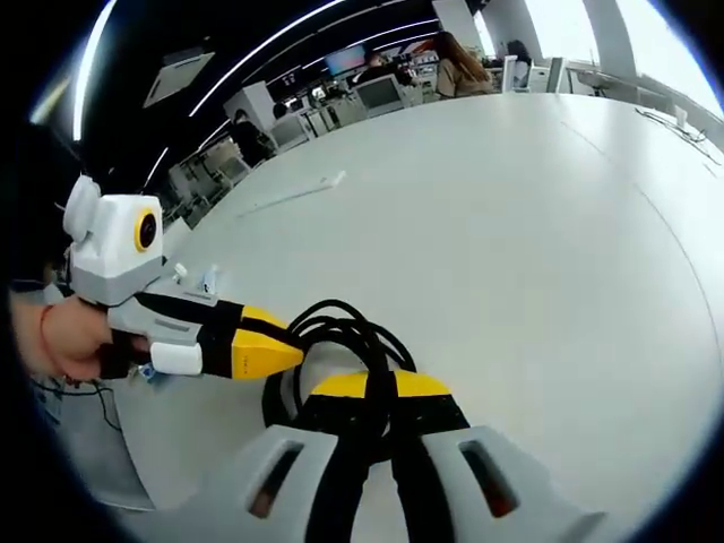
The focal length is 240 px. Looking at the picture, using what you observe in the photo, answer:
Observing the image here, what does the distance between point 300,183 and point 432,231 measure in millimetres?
368

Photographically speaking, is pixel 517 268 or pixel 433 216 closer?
pixel 517 268

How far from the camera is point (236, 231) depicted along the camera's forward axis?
17.29 inches

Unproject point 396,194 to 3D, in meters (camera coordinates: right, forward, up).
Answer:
(0.027, 0.287, 0.086)

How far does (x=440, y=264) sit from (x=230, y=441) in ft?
0.745

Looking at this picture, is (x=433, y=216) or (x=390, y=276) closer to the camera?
(x=390, y=276)

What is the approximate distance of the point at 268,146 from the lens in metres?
2.988

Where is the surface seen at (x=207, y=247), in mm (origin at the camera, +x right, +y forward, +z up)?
(-396, 466, 39)

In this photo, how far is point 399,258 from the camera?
0.203 m

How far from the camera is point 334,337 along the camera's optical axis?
0.153m

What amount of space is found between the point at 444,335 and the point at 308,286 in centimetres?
13.6

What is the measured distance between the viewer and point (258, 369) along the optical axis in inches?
4.45

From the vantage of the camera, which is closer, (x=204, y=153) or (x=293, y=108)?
(x=293, y=108)

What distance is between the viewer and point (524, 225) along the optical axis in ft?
0.575

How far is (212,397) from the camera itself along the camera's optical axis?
0.160 metres

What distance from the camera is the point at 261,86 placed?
13.559 ft

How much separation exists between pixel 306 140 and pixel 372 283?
3071 mm

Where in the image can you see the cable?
(328, 339)
